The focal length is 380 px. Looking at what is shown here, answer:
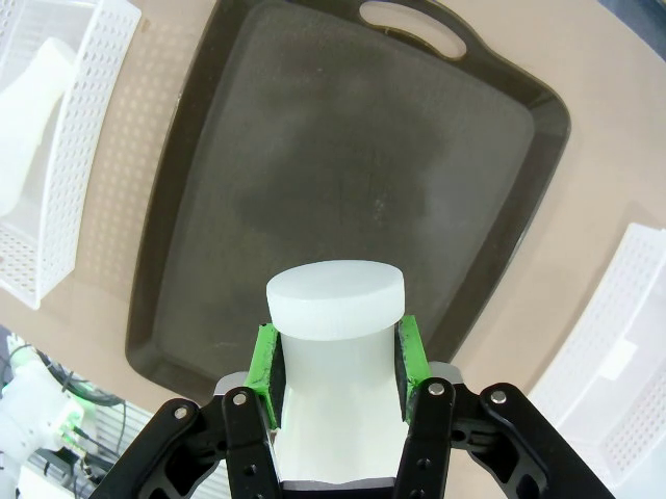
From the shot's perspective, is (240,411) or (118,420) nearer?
(240,411)

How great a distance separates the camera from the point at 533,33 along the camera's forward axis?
245 mm

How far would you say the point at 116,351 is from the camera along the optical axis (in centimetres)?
36.8

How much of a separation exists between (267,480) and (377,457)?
8.3 centimetres

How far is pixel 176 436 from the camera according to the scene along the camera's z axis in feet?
0.281

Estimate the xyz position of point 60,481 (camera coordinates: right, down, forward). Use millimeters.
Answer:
(-710, 578, 664)

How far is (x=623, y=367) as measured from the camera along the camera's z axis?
1.163 ft

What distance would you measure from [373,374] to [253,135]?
0.221 m

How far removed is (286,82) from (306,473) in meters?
0.263

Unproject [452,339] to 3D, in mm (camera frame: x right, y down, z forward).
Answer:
(104, 71, 318)

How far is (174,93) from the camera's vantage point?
276mm

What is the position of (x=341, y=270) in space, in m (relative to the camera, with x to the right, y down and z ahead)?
(0.003, 0.005, 0.151)

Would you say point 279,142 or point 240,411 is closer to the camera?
point 240,411

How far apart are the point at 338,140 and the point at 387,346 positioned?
0.637 ft

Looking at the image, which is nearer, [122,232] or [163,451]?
[163,451]

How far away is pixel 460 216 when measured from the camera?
0.982ft

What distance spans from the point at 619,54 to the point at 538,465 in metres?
0.365

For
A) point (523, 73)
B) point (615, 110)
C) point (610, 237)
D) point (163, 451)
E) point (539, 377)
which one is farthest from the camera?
point (539, 377)

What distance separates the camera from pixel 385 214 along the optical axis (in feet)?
0.990

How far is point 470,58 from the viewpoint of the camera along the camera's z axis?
244mm

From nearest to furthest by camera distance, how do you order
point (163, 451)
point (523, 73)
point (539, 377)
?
point (163, 451) < point (523, 73) < point (539, 377)

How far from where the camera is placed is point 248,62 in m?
0.265

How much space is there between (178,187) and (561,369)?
0.401 m
